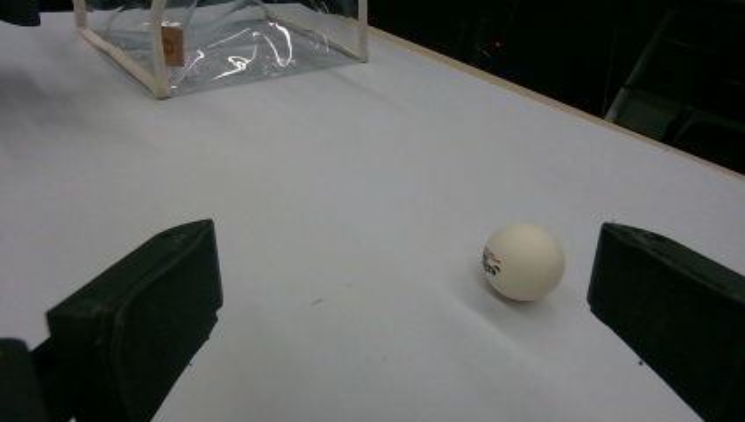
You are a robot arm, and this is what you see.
Can I get the width of the white ball at [524, 254]?
Answer:
39mm
